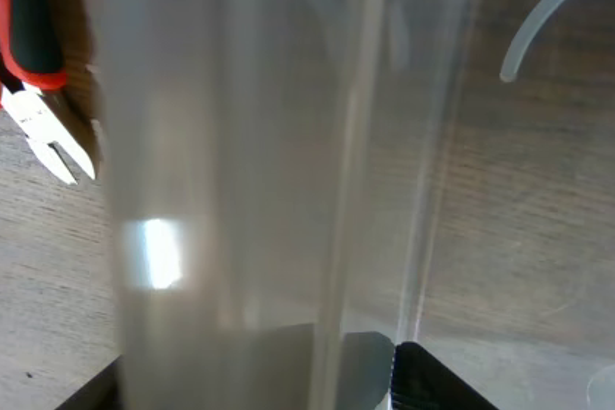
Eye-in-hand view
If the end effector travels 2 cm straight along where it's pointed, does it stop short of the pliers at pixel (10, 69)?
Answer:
yes
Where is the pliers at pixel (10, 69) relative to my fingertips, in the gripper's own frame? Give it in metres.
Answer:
Measured from the fingertips in the gripper's own frame, the pliers at pixel (10, 69) lies 0.063 m to the left, 0.050 m up and 0.044 m forward.
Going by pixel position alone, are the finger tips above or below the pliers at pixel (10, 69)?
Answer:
In the shot, the finger tips are below the pliers at pixel (10, 69).
